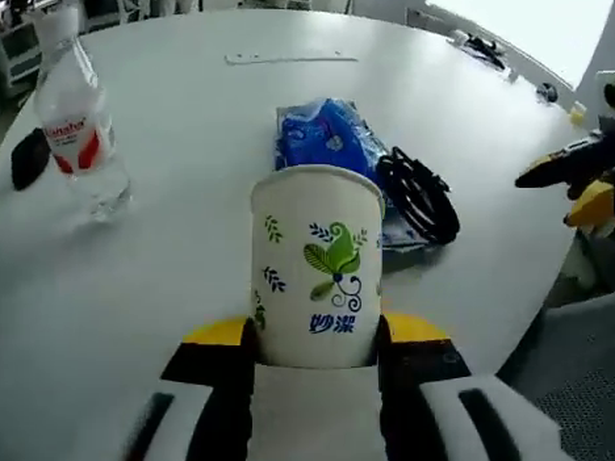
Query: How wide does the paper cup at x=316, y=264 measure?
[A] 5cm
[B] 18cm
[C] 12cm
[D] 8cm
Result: [A]
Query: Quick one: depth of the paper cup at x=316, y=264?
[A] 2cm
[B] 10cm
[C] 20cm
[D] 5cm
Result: [B]
